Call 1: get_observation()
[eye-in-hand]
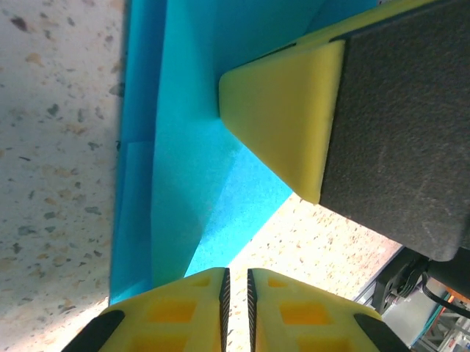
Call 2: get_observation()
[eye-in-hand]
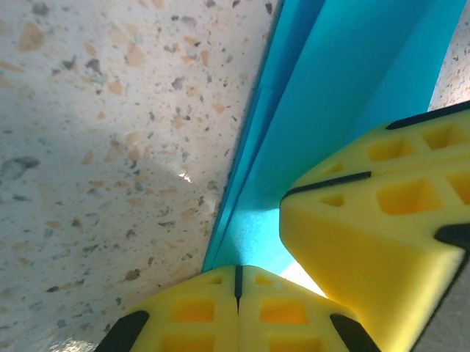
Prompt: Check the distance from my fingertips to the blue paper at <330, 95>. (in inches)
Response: 2.6 inches

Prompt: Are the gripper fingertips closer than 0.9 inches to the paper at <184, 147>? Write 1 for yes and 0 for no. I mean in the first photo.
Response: 0

